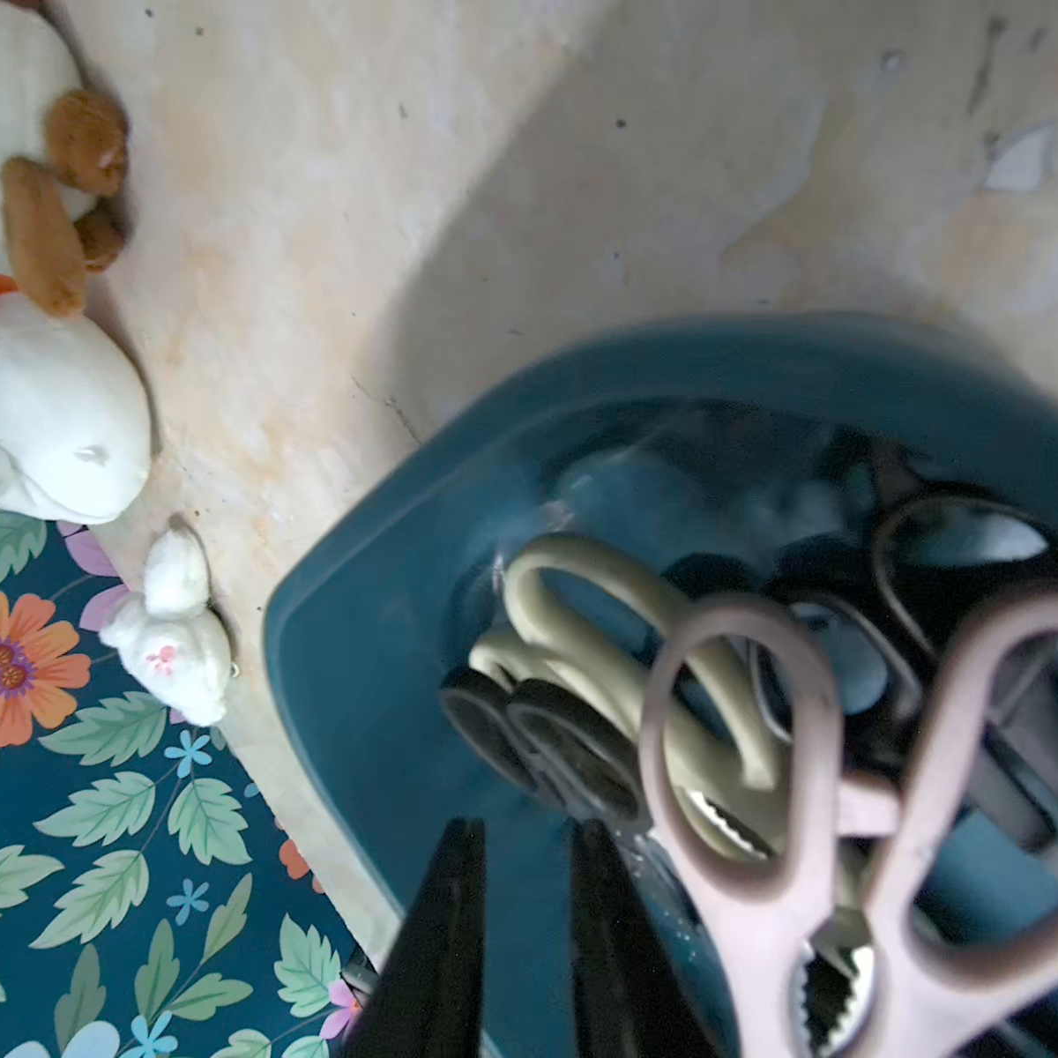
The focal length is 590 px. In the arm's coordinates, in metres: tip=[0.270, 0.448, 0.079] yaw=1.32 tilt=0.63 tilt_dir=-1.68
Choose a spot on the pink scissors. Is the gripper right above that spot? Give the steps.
Pink scissors: at (945, 994)
Spot straight below the gripper: (609, 712)
Offset right in the image ≈ 0.060 m
Offset up in the image ≈ -0.005 m
Image right, in the arm's axes = (cos(yaw), sin(yaw)) = (cos(1.32), sin(1.32)) = (0.248, 0.969)
Image up, in the arm's axes = (-sin(yaw), cos(yaw)) = (-0.969, 0.248)
Move = offset right · image right + offset up · image up = 0.060 · (0.248, 0.969) + (-0.005) · (-0.969, 0.248) = (0.020, 0.057) m
Goal = tip + move = (0.270, 0.448) + (0.020, 0.057) = (0.290, 0.505) m
Length of the move = √(0.020² + 0.057²) = 0.060 m
Lined up (within 0.02 m)? 0.060 ≥ 0.02, so no
